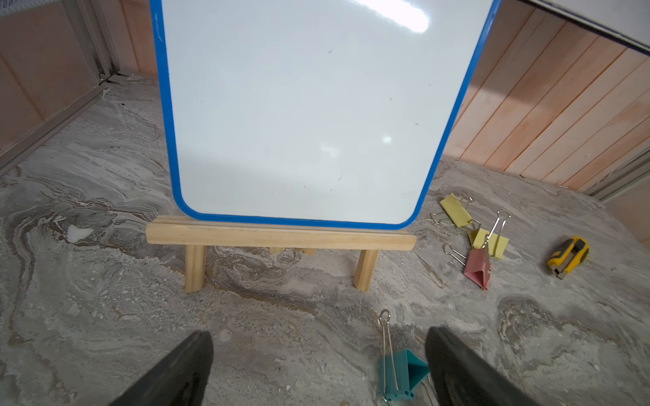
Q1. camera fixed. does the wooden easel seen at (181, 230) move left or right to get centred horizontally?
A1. right

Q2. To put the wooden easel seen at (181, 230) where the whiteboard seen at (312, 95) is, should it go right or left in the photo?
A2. right

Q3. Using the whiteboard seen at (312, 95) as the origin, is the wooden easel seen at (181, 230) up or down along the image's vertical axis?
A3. down

